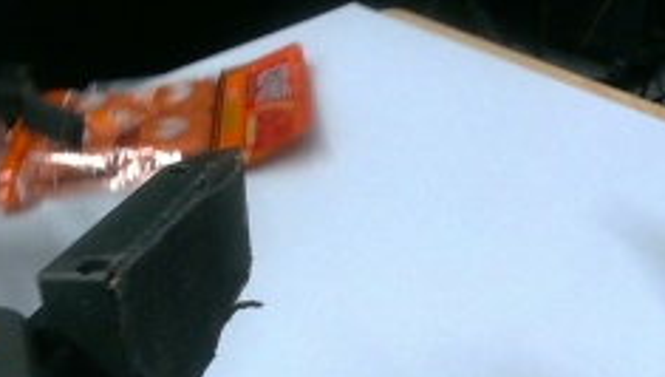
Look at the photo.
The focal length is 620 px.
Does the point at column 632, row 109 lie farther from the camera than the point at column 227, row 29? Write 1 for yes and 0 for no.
0

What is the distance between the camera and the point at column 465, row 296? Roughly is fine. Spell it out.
thirty-seven centimetres

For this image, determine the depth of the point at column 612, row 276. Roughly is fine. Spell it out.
thirty-six centimetres

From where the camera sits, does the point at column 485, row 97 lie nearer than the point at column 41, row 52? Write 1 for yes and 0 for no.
1

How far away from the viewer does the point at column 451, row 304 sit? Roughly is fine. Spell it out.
thirty-seven centimetres

